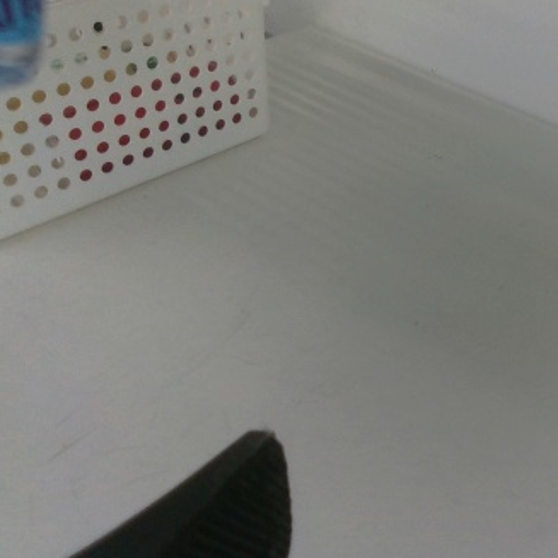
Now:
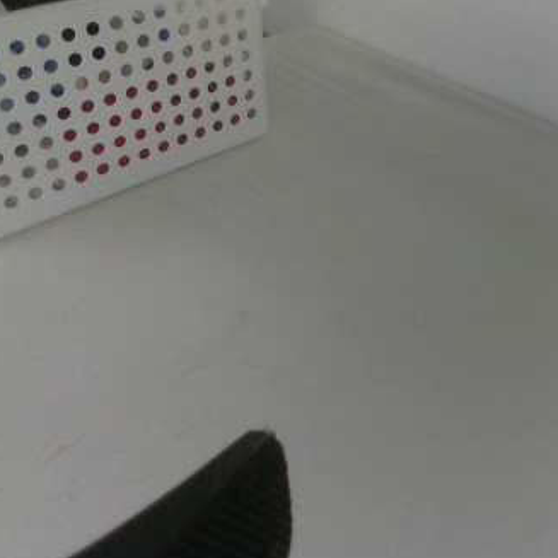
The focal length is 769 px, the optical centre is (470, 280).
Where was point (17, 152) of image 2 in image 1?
[24, 151]
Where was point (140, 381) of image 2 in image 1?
[144, 379]
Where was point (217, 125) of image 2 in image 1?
[219, 124]
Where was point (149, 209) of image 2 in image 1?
[152, 208]
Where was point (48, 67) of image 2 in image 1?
[53, 67]
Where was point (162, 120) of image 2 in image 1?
[166, 119]
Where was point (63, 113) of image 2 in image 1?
[69, 112]
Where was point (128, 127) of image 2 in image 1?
[132, 125]
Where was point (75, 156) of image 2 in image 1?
[80, 154]
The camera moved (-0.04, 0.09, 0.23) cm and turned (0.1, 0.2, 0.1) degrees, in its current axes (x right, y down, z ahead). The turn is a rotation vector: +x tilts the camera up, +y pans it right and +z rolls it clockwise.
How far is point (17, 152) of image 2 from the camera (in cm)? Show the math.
Match in image 1: (24, 151)
Lens distortion: small
Corrected for the turn = (24, 151) rotated by (-0.1, -0.2, -0.1) degrees = (20, 153)
Parallax in x = 20 - 17 = 3 px, too small to triangulate
Estimated depth ~ 48.8 cm
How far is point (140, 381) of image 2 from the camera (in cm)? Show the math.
Match in image 1: (144, 379)
Lens distortion: small
Corrected for the turn = (144, 379) rotated by (-0.1, -0.2, -0.1) degrees = (141, 381)
Parallax in x = 141 - 140 = 1 px, too small to triangulate
Estimated depth ~ 41.8 cm
